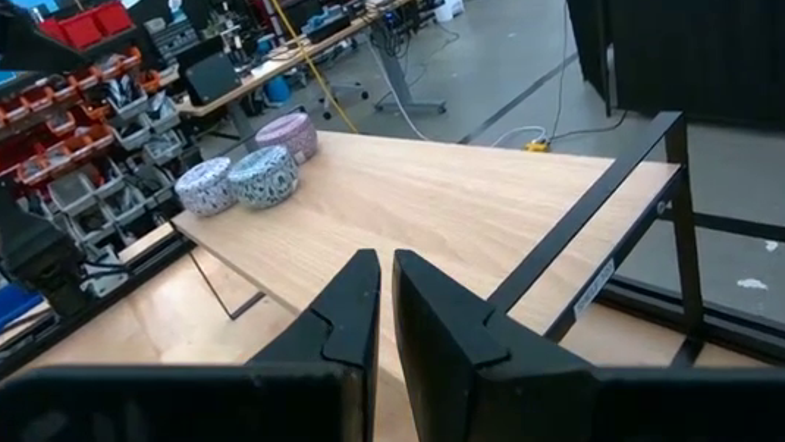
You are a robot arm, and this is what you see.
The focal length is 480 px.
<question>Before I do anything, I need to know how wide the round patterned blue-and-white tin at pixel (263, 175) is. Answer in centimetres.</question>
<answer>The round patterned blue-and-white tin at pixel (263, 175): about 6.3 centimeters.</answer>
